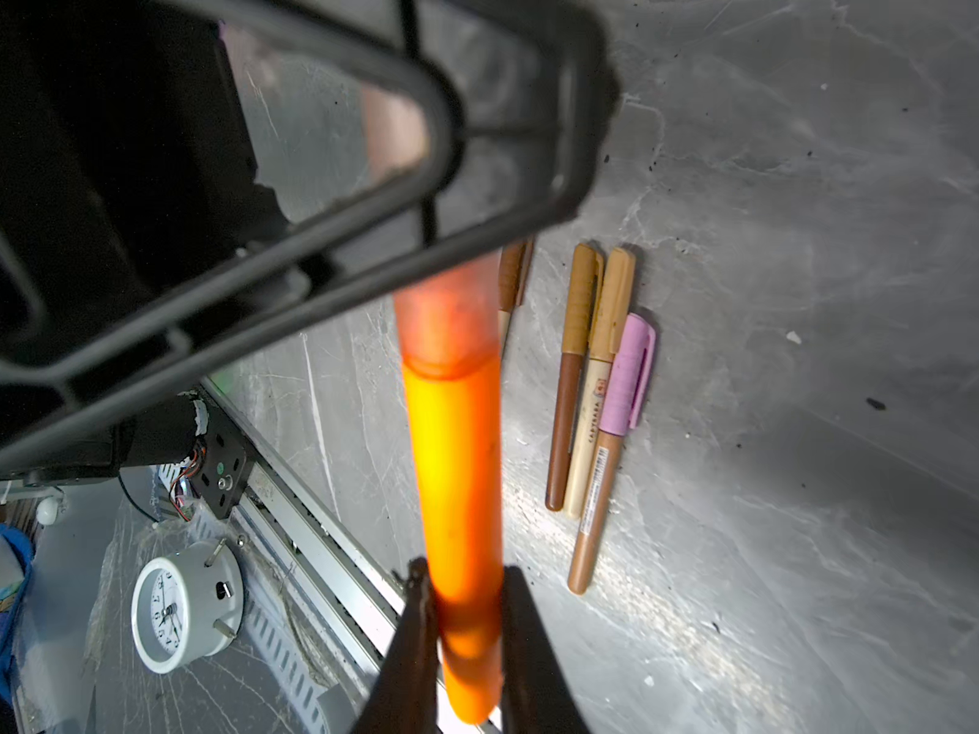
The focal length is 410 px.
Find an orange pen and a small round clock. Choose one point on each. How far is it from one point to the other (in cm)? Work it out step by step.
Orange pen: pixel (469, 622), depth ≈ 7.9 cm
Small round clock: pixel (188, 592), depth ≈ 32.4 cm
Gap across the image ≈ 24.8 cm
Depth gap = 32.4 - 7.9 = 24.5 cm
Distance = √(gap across the image² + depth gap²) = √(24.8² + 24.5²) = 34.9 cm
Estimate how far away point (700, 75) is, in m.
0.216
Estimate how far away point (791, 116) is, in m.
0.193
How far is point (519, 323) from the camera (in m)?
0.254
